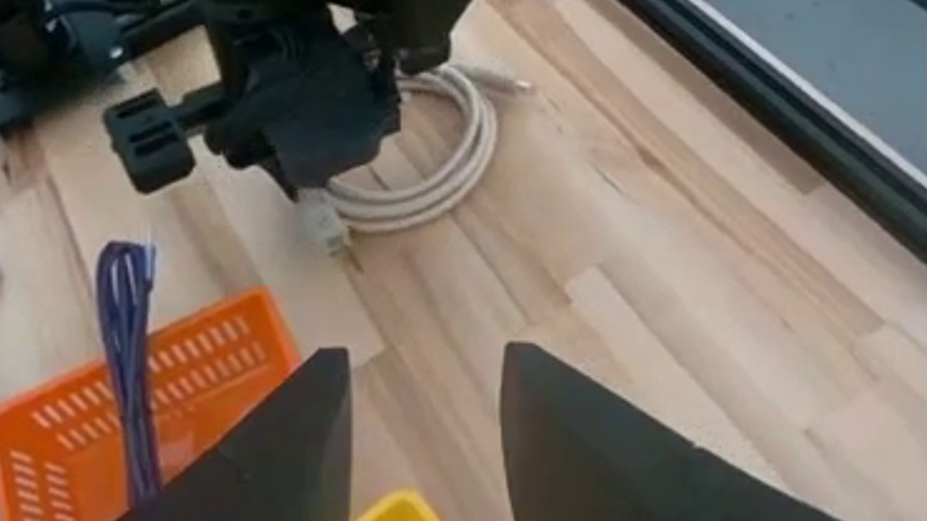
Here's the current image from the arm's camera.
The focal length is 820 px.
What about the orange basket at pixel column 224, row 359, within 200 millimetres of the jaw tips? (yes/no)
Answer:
No.
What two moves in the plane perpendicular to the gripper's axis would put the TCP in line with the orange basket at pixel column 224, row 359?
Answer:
Left by 80 millimetres / down by 153 millimetres.
